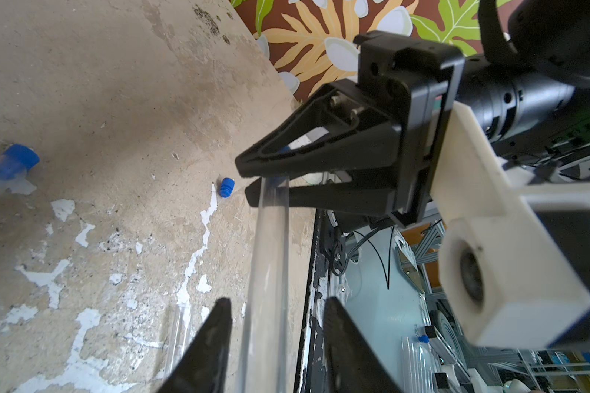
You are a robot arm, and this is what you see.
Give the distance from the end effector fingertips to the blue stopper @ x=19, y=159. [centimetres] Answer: 18.7 cm.
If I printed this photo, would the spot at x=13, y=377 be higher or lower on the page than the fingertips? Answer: Lower.
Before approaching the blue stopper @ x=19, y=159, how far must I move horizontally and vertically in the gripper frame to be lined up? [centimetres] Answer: Left 16.6 cm, then up 2.3 cm.
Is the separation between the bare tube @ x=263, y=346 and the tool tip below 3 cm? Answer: Yep.
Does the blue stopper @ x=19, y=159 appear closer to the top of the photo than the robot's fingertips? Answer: Yep.
